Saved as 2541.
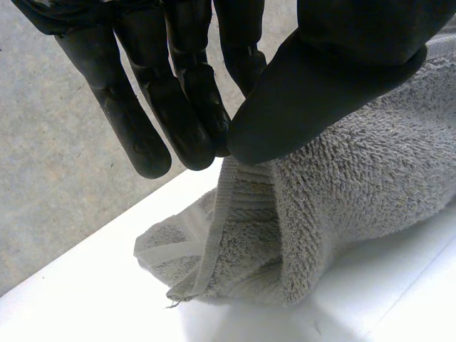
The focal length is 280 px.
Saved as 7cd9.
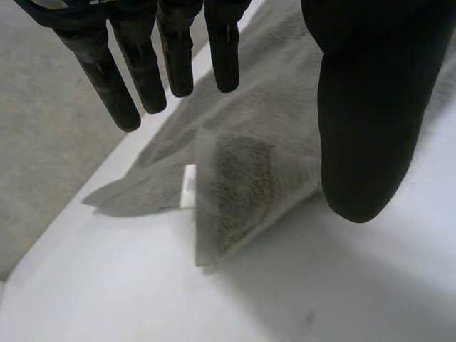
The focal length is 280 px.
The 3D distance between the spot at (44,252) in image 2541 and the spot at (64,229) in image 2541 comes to 5.9 centimetres.
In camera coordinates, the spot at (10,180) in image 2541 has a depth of 52.5 centimetres.
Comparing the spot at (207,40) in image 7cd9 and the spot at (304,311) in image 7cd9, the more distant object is the spot at (207,40) in image 7cd9.
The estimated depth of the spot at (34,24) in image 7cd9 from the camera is 52.0 centimetres.
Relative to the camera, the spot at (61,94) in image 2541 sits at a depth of 54.0 centimetres.
